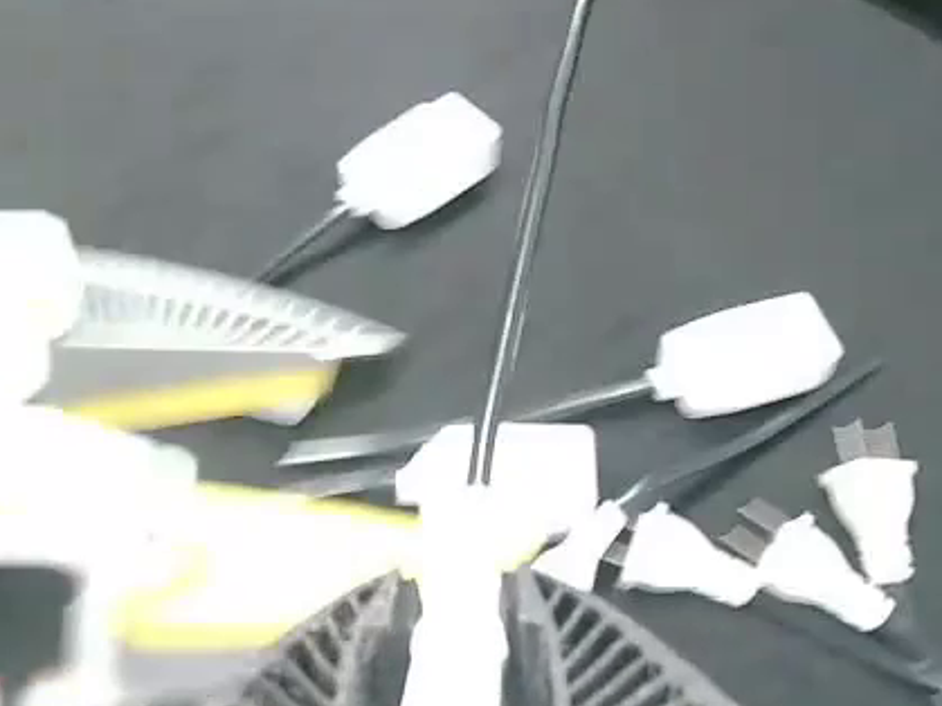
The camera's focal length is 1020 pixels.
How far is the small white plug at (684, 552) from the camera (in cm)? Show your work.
True size ≈ 3.8 cm
Edges: (630, 543), (750, 564)
Apparent size = √((750 - 630)² + (564 - 543)²) = 122 px
Distance = focal length · true size / apparent size = 1020 · 3.8 / 122 = 31.8 cm
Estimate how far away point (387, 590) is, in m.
0.121
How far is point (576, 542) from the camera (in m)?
0.301
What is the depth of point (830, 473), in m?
0.332
